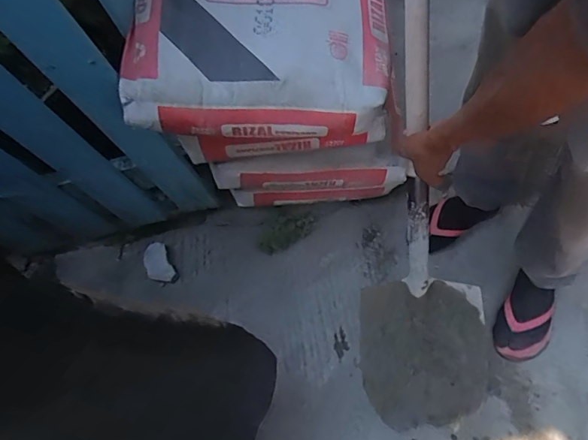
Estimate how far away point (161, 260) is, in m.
1.103
